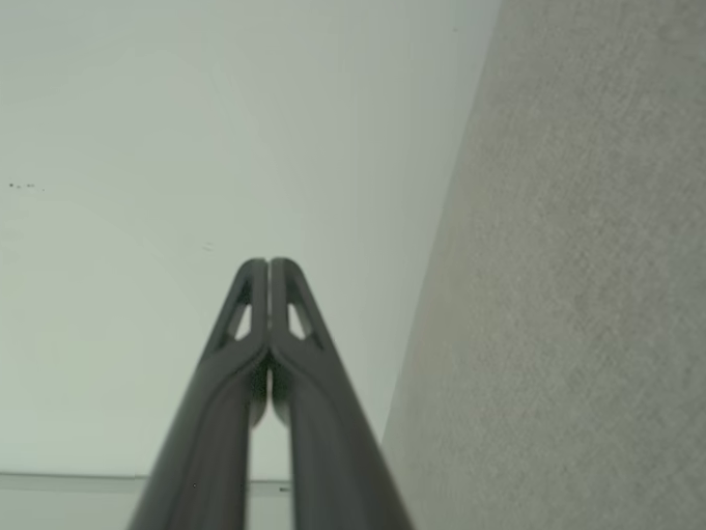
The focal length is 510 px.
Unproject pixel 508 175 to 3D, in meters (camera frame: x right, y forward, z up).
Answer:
(0.088, 0.310, 0.052)

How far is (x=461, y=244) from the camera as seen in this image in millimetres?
382

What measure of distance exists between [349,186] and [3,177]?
46.2 centimetres

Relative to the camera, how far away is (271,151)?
0.636 metres

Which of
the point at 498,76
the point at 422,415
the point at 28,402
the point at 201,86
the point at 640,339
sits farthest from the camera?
the point at 28,402

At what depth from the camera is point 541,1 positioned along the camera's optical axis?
0.277 meters

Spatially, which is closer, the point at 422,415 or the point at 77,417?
the point at 422,415

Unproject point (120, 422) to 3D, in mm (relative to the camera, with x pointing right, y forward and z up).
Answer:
(-433, 910, -297)

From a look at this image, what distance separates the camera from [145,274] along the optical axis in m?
0.730

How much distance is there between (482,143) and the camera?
351 millimetres

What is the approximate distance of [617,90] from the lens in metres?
0.217

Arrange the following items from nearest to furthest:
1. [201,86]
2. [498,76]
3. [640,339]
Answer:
1. [640,339]
2. [498,76]
3. [201,86]

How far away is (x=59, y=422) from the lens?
34.00 inches

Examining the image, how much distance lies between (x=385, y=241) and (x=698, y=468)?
573 mm

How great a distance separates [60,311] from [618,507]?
77.7 centimetres

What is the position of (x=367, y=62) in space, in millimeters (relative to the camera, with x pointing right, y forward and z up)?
(16, 584, 232)

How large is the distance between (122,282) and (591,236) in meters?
0.674

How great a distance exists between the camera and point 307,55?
1.871ft

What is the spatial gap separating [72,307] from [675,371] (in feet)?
2.573

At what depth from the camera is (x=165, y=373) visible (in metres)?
0.866

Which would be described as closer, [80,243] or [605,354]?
[605,354]

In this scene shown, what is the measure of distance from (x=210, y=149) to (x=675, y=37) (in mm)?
527

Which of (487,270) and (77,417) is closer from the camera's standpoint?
(487,270)
